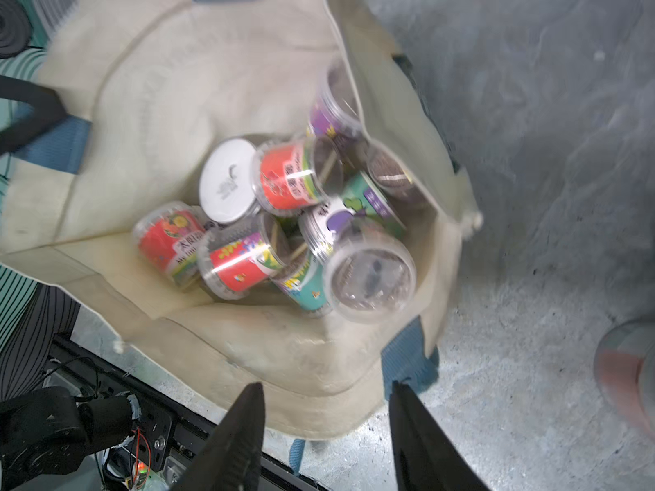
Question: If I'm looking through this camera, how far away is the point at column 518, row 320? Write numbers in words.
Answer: Twenty-five centimetres.

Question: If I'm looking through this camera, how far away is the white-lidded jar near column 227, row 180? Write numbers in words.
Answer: Twenty-seven centimetres.

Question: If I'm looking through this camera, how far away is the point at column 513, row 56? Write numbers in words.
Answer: Thirty-one centimetres.

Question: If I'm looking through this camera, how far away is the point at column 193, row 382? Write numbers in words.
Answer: Eighteen centimetres.

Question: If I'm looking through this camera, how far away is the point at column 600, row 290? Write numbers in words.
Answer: Twenty-four centimetres.

